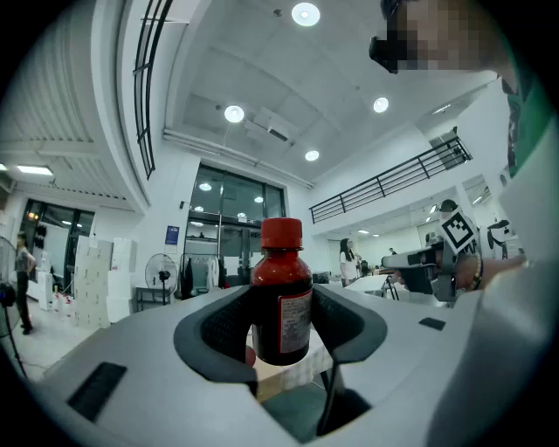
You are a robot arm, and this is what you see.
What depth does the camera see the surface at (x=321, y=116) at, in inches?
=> 162.7 in.
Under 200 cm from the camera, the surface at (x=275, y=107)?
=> Nope.
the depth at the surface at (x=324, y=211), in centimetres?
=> 582.2 cm.
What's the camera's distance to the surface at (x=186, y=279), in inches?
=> 101.8 in.
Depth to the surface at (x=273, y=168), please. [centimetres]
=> 518.9 cm.
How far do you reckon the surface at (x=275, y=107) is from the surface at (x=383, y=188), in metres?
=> 4.783 m.
